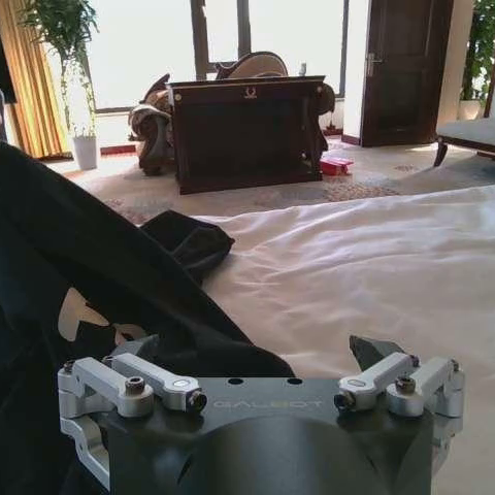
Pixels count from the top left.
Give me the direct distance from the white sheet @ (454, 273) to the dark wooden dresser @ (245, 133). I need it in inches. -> 115.0 inches
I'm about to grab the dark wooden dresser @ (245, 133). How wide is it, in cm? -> 77.5 centimeters
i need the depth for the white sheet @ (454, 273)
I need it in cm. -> 40.5 centimeters
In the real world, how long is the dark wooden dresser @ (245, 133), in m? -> 1.145 meters
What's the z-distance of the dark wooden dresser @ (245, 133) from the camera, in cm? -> 316.8 centimeters
